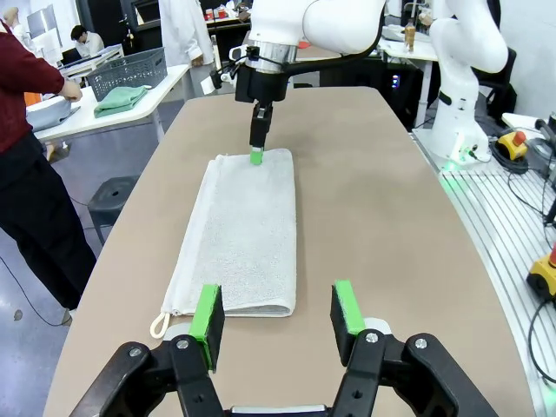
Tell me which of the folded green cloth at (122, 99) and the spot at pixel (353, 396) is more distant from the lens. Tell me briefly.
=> The farther one is the folded green cloth at (122, 99).
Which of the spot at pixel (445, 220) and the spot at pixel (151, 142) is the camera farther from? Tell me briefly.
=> The spot at pixel (151, 142) is deeper.
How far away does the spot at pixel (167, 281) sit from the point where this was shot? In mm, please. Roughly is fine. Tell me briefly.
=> Approximately 416mm.
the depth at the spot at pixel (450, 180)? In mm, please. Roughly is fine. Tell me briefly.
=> Roughly 754mm from the viewpoint.
